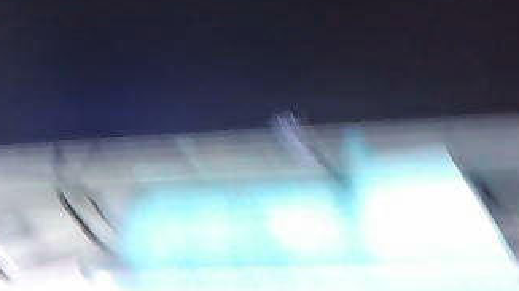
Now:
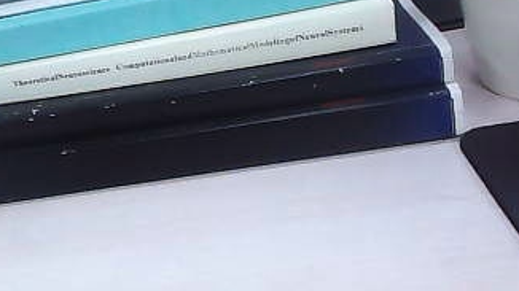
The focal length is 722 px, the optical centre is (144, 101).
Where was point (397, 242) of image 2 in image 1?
out of view
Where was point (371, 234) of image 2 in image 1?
out of view
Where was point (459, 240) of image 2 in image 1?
out of view
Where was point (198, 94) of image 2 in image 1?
out of view
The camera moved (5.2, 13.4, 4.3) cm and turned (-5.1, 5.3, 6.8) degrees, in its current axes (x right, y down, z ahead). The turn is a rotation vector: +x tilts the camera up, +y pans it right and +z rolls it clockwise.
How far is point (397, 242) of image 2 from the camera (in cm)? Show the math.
Match in image 1: out of view, so can't triangulate
Depth ≈ 33.4 cm
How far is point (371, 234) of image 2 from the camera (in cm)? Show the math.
Match in image 1: out of view, so can't triangulate
Depth ≈ 34.2 cm
